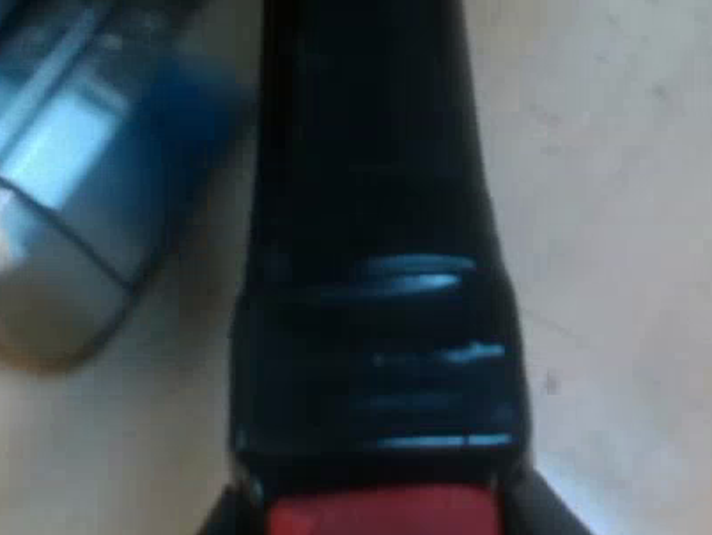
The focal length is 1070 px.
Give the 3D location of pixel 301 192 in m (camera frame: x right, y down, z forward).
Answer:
(-0.005, -0.007, 0.102)

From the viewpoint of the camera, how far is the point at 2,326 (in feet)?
0.75

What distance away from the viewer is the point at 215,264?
0.26 m

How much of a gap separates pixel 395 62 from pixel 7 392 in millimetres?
174

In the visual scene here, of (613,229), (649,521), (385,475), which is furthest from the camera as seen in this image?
(613,229)

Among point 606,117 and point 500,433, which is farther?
point 606,117

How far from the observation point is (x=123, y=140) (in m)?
0.22

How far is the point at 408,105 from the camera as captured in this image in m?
0.11

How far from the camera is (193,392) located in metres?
0.25

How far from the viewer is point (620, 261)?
26.5cm

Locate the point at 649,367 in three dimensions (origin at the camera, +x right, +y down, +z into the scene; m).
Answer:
(0.069, 0.024, 0.256)

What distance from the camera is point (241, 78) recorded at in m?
0.25

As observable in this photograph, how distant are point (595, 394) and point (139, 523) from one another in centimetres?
11.0

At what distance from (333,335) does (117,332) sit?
0.567 ft

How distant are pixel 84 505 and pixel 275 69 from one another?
16.2cm

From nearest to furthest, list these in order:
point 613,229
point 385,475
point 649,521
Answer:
point 385,475
point 649,521
point 613,229

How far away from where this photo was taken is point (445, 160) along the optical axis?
105mm

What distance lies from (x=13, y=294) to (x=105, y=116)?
41 millimetres

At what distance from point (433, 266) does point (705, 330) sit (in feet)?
0.58

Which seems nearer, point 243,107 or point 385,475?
point 385,475

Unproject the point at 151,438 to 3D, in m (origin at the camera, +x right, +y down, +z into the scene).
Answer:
(-0.048, 0.040, 0.250)

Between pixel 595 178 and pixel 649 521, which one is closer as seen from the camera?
pixel 649 521

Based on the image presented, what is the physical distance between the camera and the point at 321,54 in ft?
0.36
